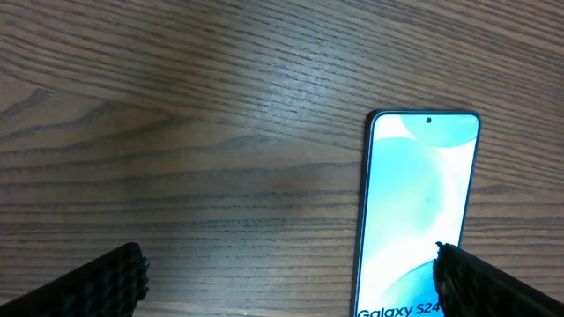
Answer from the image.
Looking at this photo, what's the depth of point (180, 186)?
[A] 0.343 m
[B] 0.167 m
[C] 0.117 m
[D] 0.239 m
[B]
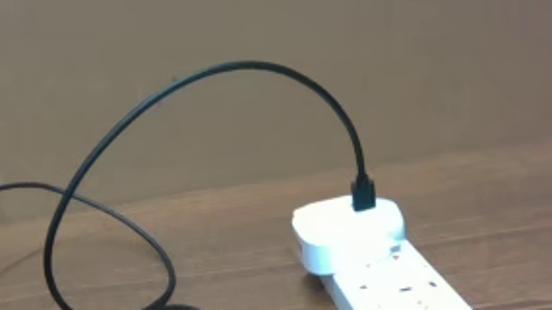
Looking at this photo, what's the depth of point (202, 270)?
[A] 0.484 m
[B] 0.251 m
[A]
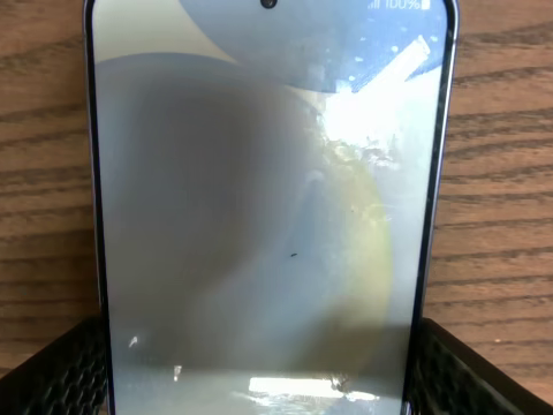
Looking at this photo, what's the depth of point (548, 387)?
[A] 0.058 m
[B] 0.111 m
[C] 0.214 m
[B]
